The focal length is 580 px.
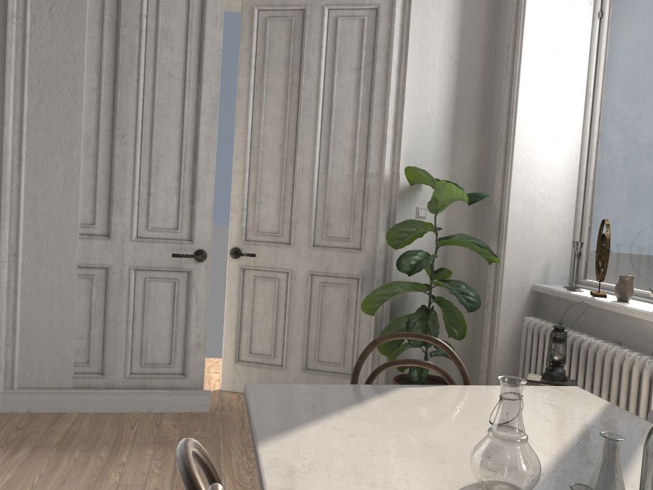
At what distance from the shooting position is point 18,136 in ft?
11.1

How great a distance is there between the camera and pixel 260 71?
13.2 ft

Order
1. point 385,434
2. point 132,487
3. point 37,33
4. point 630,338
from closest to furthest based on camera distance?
point 385,434, point 132,487, point 630,338, point 37,33

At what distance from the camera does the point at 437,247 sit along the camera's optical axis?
3527 millimetres

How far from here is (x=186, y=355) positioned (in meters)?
3.69

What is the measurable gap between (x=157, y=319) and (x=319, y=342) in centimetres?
109

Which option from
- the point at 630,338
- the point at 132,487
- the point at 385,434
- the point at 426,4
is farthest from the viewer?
the point at 426,4

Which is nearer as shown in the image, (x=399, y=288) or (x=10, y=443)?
(x=10, y=443)

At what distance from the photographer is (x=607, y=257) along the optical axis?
3.07m

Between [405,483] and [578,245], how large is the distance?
264cm

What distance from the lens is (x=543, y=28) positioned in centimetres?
360

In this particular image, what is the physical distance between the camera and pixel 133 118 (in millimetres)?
3533

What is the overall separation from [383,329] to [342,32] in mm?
1970

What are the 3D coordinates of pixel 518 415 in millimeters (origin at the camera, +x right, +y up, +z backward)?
(367, -327, -1116)

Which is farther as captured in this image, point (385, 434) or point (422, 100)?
point (422, 100)

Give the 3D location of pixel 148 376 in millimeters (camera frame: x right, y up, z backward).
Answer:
(-1115, -824, -3650)

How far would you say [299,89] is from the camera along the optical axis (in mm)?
3957

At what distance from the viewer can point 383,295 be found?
364 centimetres

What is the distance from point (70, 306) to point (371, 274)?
1.89m

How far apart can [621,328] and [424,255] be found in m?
1.10

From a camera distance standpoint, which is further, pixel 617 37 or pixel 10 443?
pixel 617 37

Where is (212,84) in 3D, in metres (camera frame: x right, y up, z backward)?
(-0.70, 0.99, -3.61)

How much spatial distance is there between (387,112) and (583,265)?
1.57m
